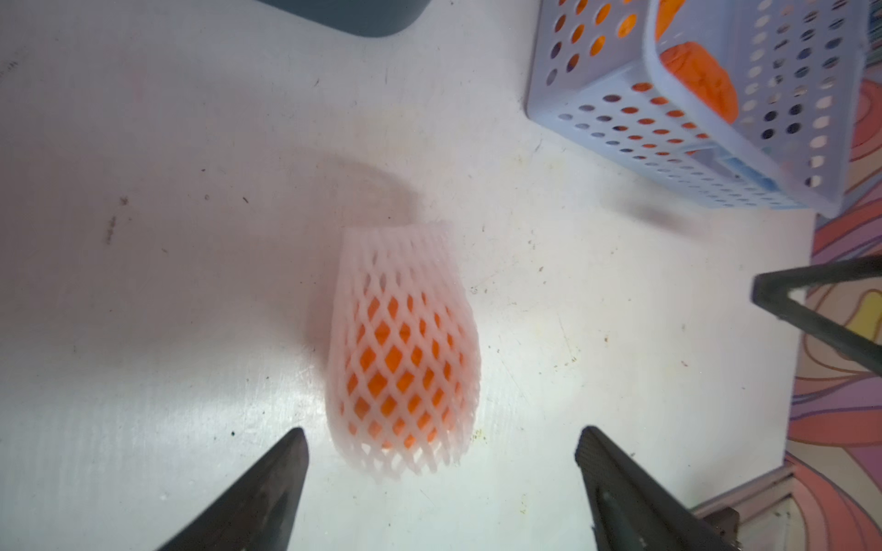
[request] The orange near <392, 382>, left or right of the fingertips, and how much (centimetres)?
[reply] Roughly 1.8 centimetres to the left.
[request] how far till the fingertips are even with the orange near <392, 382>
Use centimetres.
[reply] 1.9 centimetres from the fingertips.
